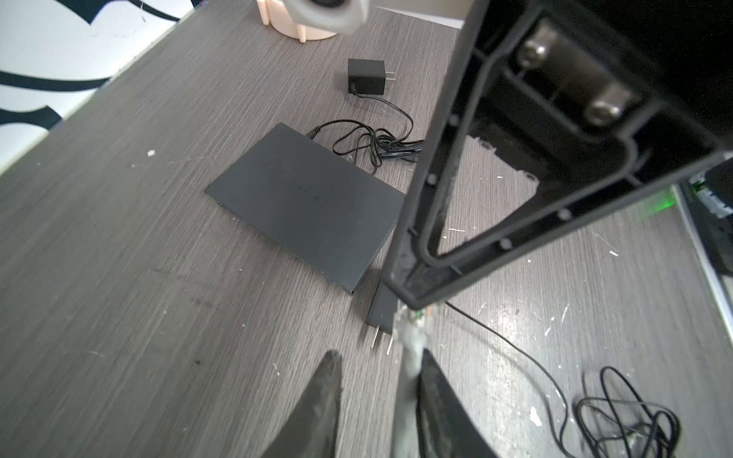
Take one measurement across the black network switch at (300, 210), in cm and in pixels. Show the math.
Real size ≈ 10.2 cm
Edges: (278, 244), (337, 155)
Size in the image = √((337 - 278)² + (244 - 155)²) = 107 px
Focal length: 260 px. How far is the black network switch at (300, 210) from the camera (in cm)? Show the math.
Distance from the camera = focal length · real size / size in the image = 260 · 10.2 / 107 = 24.8 cm
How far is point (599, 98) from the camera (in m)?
0.06
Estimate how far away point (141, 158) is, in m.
0.27
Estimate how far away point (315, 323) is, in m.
0.21
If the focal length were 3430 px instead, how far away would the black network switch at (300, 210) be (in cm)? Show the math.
Distance from the camera = focal length · real size / size in the image = 3430 · 10.2 / 107 = 327.0 cm
